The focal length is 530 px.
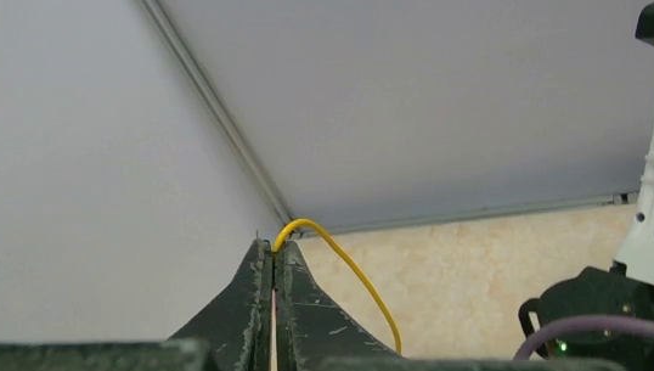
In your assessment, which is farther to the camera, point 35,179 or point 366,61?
point 366,61

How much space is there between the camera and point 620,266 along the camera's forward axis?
0.417 metres

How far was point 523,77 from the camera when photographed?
83.7 centimetres

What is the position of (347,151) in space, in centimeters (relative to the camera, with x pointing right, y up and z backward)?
(3.6, 6.6, -103.4)

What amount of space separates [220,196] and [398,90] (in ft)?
1.320

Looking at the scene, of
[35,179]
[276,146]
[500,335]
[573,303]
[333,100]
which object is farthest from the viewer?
[276,146]

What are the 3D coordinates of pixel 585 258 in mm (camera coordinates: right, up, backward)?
(369, -105, -793)

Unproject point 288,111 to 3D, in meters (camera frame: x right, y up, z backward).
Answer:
(-0.076, 0.143, -1.013)

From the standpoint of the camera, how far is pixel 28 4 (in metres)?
0.729

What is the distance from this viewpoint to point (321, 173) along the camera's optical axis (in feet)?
3.578

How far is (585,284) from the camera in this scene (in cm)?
36.8

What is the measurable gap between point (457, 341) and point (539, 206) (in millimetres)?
308

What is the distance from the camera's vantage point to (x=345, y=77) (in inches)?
36.46

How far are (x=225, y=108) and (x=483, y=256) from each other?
1.830 feet

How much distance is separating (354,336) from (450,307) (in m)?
0.780

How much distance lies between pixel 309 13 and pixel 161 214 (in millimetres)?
426

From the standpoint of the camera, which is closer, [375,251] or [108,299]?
[108,299]

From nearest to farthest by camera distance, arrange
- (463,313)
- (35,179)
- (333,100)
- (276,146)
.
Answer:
(35,179)
(463,313)
(333,100)
(276,146)

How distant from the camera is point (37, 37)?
0.734 m

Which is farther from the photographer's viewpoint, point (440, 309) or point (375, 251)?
point (375, 251)

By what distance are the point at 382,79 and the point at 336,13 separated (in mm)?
137

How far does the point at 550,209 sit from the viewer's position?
0.923 metres

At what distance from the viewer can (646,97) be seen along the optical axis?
80.6 centimetres
